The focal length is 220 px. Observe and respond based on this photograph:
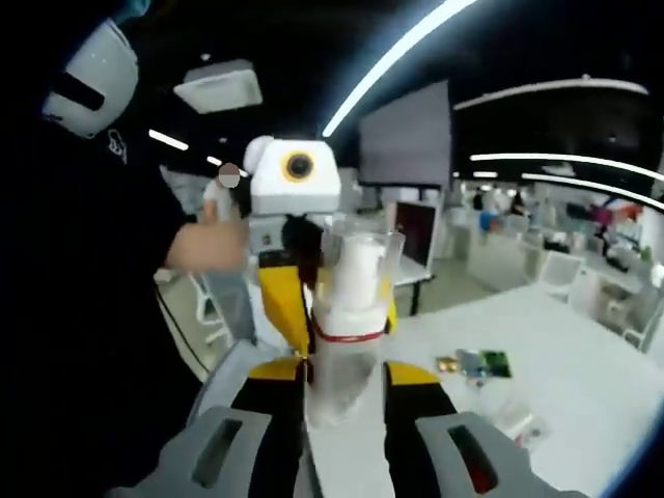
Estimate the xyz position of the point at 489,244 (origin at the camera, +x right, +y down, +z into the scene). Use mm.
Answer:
(1897, -201, 2460)

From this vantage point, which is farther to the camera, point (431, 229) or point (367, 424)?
point (431, 229)

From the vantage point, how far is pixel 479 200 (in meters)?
4.138

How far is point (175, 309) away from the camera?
80.83 inches

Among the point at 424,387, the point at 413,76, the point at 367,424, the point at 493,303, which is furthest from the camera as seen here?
the point at 413,76

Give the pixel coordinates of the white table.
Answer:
(581,358)

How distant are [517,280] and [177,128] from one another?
5.934m

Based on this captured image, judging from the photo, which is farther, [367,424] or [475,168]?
[475,168]

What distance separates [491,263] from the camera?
8.068 feet

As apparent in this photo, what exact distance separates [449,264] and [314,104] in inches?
141.48

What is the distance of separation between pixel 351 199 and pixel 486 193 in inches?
132.10

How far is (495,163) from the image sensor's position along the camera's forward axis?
4050 mm

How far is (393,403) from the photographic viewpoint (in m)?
0.067

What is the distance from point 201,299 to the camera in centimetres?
126.9

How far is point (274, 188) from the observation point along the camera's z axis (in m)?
0.163

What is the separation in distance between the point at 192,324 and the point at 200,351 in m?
0.507

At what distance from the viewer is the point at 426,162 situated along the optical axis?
57.7 cm

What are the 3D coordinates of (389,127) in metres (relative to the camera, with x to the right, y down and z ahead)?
(0.172, -0.517, 0.736)
